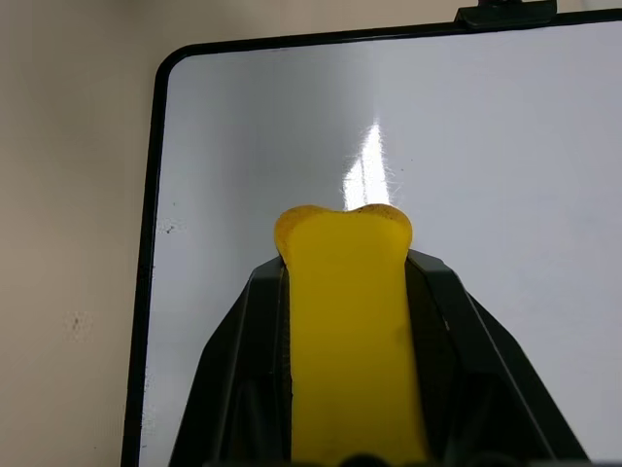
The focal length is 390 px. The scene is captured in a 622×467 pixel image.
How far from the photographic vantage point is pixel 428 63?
123 mm

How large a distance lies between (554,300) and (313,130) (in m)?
0.084

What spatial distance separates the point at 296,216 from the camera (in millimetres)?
91

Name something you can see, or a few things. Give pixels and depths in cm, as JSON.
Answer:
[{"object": "eraser", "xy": [349, 322], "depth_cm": 8.0}]

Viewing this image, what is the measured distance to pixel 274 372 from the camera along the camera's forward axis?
0.203 ft

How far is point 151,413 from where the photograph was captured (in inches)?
3.96

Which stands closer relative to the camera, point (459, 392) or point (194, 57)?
point (459, 392)

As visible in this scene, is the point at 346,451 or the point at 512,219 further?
the point at 512,219

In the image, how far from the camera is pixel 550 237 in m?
0.106

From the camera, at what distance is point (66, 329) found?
102mm

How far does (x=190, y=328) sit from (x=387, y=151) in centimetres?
7.8

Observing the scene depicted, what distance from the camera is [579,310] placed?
0.328 feet

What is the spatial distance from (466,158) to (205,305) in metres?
0.088

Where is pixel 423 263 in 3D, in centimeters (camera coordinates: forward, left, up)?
(8.9, -2.7, -0.7)

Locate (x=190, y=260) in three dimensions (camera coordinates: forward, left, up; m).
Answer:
(0.112, 0.034, -0.008)

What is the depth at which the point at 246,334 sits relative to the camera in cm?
6.9

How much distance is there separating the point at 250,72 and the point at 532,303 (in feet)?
0.357
